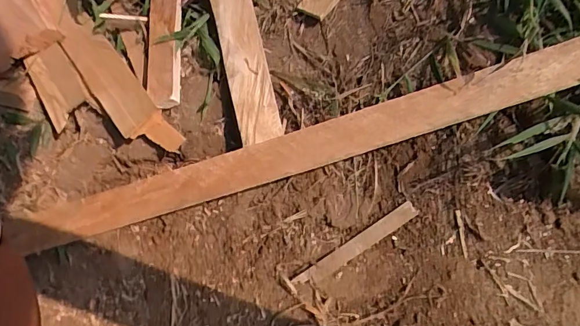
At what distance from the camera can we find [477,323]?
0.519m

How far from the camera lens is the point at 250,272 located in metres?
0.598

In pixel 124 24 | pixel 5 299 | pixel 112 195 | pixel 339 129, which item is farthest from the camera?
pixel 124 24

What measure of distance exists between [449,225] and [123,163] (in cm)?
43.7

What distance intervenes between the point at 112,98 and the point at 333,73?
12.02 inches

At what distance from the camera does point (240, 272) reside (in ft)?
1.963

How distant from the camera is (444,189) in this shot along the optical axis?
1.825 ft

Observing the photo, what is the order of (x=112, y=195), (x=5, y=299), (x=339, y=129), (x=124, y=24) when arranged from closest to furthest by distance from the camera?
1. (x=5, y=299)
2. (x=339, y=129)
3. (x=112, y=195)
4. (x=124, y=24)

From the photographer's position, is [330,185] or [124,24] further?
[124,24]

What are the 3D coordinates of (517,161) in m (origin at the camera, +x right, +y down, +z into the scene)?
(0.268, -0.002, 0.529)

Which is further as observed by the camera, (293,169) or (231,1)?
(231,1)

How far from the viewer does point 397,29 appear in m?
0.535

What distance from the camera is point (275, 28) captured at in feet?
1.917

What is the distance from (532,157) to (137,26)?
1.787 ft

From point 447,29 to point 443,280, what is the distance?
0.296 metres

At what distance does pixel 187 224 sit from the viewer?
0.602m

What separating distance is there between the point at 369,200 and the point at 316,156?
4.00 inches

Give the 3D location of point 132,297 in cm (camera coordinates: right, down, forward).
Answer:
(-20.7, 17.7, 59.1)

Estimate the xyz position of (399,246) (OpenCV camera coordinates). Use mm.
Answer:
(136, 104, 559)

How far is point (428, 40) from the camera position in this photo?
518 mm

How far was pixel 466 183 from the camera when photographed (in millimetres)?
550

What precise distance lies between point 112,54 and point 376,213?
435 mm
